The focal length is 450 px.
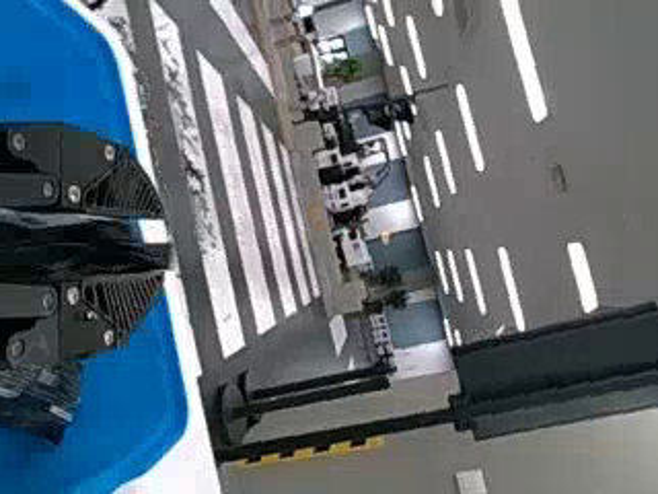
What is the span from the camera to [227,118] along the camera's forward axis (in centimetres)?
365.4

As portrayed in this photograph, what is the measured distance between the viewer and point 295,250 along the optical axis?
17.501 feet

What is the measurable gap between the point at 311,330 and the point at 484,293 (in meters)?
3.871

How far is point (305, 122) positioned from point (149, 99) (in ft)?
15.146

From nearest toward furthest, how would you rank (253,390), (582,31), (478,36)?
(253,390), (582,31), (478,36)

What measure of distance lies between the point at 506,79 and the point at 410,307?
805.6cm

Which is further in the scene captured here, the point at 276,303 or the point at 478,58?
the point at 478,58

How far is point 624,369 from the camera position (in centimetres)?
146.6

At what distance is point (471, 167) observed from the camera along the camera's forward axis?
6.801 metres

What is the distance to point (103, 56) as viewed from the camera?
334 millimetres

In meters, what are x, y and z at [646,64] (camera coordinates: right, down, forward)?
(1.800, -1.036, 2.612)

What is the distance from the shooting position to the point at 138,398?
322 millimetres

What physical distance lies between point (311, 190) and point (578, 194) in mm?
4253

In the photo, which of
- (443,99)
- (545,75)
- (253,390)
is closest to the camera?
(253,390)

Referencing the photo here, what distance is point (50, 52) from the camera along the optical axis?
318mm

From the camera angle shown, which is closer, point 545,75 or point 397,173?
point 545,75

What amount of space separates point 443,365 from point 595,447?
9915 millimetres

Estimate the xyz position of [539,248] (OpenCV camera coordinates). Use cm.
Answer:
(225.2, 1.1, 489.3)

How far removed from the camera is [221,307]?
2614 mm

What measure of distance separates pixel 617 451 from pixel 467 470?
678 mm

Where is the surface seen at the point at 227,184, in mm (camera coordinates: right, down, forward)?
(-754, -464, 3249)

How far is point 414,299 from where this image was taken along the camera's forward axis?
12.112 m

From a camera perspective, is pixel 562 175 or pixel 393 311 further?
pixel 393 311
